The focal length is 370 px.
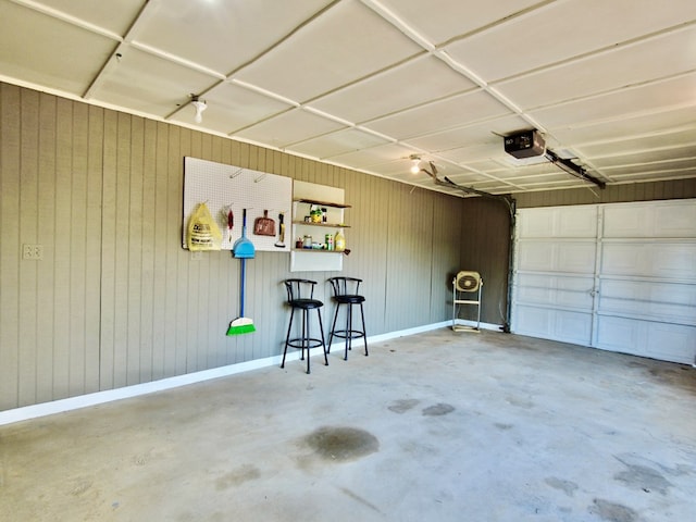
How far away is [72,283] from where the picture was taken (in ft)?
9.93

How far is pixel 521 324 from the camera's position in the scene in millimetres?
6578

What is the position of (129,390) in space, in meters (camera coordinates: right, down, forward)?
(-1.98, 1.18, 3.35)

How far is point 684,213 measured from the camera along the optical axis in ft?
16.5

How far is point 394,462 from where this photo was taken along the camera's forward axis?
2.45 metres

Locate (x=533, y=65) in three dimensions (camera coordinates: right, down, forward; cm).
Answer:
(112, -117, 222)

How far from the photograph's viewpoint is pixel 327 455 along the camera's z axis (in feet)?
8.24

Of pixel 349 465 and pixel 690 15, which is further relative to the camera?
pixel 349 465

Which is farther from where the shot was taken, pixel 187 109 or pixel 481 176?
pixel 481 176

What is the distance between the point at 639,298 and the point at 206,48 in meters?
6.27

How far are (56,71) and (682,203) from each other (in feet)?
23.1

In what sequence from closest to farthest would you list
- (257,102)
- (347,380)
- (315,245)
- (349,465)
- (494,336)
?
(349,465), (257,102), (347,380), (315,245), (494,336)

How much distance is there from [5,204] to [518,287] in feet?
22.5

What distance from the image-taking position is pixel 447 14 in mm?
1780

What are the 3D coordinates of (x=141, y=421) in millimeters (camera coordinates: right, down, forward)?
(-1620, 1261, 2900)

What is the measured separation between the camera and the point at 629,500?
214 cm

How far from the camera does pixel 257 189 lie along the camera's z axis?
4.16 m

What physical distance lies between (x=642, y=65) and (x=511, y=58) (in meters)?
0.79

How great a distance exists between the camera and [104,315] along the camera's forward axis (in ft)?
10.5

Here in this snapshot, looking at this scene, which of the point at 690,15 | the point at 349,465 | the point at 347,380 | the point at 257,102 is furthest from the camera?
the point at 347,380

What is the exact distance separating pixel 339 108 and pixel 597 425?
3.38m

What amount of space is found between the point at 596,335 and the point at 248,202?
18.2ft
